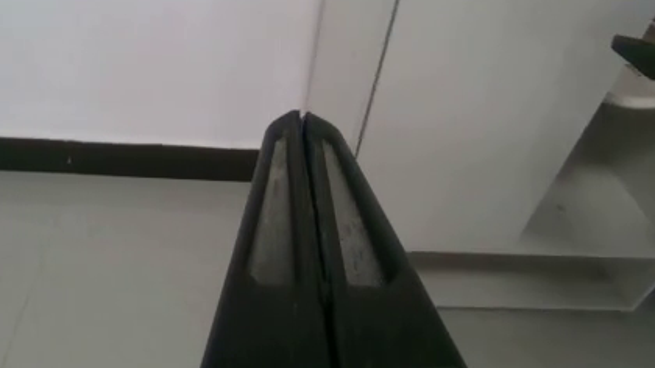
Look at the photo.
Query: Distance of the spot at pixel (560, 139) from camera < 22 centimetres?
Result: No.
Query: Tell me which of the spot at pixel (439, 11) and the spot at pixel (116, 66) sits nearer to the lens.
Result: The spot at pixel (439, 11).
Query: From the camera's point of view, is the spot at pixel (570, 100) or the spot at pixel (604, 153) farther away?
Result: The spot at pixel (604, 153).
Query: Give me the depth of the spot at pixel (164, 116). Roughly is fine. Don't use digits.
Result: Seventy-one centimetres.
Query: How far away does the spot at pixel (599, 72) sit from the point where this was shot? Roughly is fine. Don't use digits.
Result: Fifty centimetres.
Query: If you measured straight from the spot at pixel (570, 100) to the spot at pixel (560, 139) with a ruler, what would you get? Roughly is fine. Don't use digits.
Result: Five centimetres.
